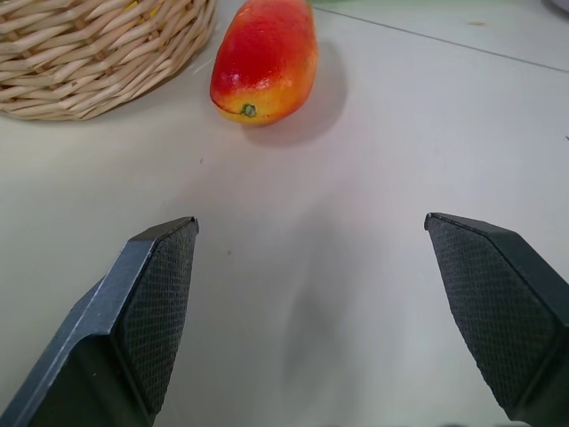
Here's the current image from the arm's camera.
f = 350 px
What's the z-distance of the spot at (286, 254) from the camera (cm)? 17.2 centimetres
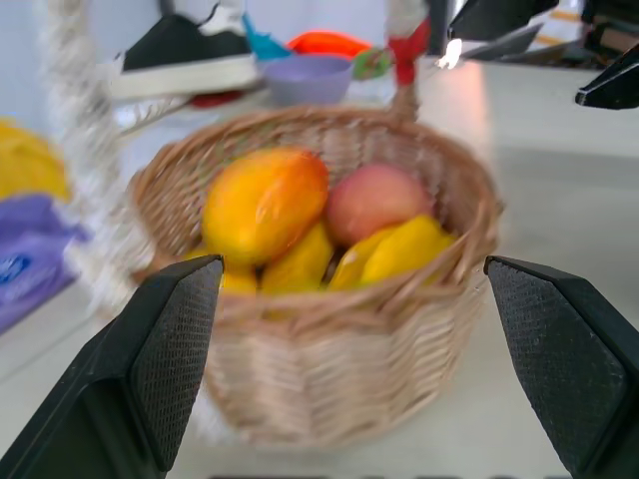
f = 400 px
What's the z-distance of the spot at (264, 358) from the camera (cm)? 14.6 centimetres
